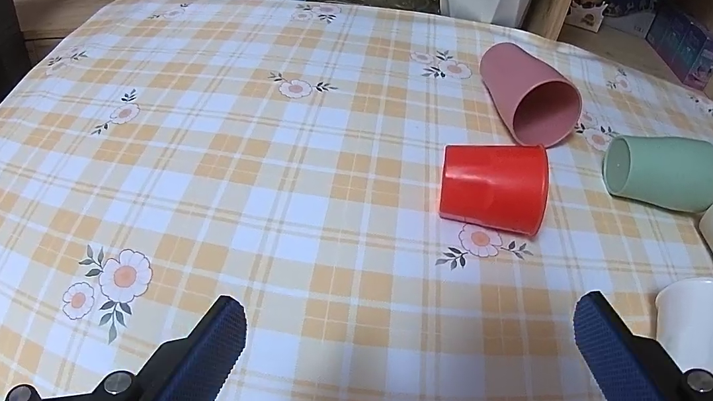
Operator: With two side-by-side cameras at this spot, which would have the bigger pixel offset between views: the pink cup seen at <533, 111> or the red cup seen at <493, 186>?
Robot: the red cup
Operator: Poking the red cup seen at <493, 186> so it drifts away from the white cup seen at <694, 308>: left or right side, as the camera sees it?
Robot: right
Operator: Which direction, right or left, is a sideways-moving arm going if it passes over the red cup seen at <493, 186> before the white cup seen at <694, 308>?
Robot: right
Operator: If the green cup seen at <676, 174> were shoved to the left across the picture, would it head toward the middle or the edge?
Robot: the middle
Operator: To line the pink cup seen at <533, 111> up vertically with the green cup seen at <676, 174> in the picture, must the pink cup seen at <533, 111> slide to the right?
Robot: yes
